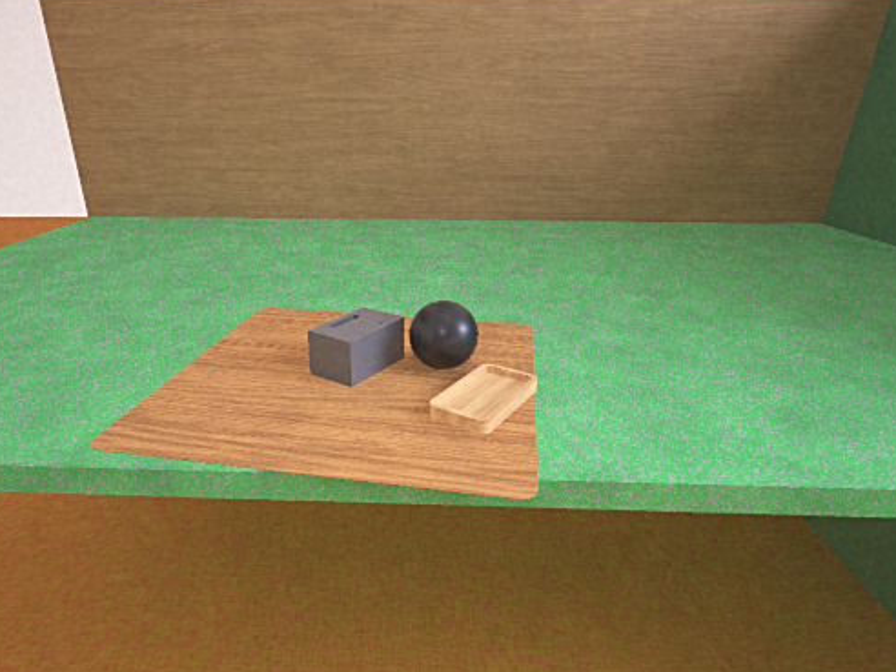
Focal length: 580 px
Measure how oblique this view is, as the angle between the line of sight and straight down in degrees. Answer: 69 degrees
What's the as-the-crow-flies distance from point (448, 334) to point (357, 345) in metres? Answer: 0.089m
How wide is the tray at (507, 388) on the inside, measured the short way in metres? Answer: 0.050m
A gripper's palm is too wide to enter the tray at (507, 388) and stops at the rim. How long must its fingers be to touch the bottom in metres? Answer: 0.008m
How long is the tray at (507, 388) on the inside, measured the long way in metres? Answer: 0.103m
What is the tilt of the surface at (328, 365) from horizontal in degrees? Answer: 90 degrees
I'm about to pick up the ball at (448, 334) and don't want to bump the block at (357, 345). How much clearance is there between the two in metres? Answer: 0.011m
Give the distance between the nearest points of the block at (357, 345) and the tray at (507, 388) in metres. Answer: 0.091m
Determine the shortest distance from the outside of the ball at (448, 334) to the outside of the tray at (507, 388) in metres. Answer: 0.014m
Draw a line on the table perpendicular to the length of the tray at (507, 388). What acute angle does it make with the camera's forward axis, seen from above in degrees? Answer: 59 degrees
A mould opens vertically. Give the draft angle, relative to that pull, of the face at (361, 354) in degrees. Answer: 0 degrees
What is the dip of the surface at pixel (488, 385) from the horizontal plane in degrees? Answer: 1 degree
